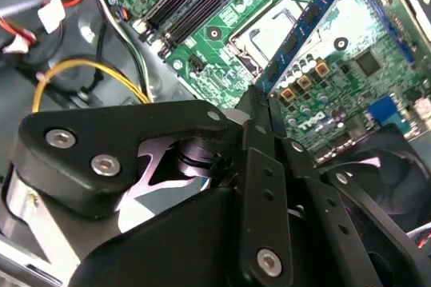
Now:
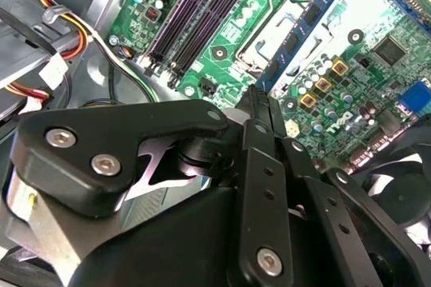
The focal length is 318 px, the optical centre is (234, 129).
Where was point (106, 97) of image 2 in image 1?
[93, 55]
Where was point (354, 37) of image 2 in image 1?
[340, 44]
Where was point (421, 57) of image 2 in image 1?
[393, 74]
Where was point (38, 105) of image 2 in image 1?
[25, 48]
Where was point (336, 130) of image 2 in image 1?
[307, 128]
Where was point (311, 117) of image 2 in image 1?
[287, 111]
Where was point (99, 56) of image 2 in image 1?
[94, 12]
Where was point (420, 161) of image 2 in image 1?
[377, 164]
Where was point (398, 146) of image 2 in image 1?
[360, 149]
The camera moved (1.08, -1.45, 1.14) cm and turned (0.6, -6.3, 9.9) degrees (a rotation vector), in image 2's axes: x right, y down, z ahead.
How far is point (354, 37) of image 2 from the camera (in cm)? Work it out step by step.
Match in image 1: (340, 44)
Lens distortion: small
Without the rotation = (340, 44) rotated by (-0.6, 6.3, -9.9) degrees = (363, 23)
Disparity in y = 23 - 37 = -14 px
Pixels from centre = 23 - 129 = -106 px
Depth = (focal length × move down - pixels from centre × move ahead) / disparity = (318 × (-1.45) - (-106) × 1.14) / (-14) = (-461.1 - (-120.84)) / (-14) = -340.26 / (-14) = 24.3 cm
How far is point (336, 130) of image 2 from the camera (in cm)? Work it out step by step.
Match in image 1: (307, 128)
Lens distortion: small
Without the rotation = (307, 128) rotated by (-0.6, 6.3, -9.9) degrees = (344, 115)
Disparity in y = 115 - 130 = -15 px
Pixels from centre = 115 - 129 = -14 px
Depth = (focal length × move down - pixels from centre × move ahead) / disparity = (318 × (-1.45) - (-14) × 1.14) / (-15) = (-461.1 - (-15.96)) / (-15) = -445.14 / (-15) = 29.7 cm
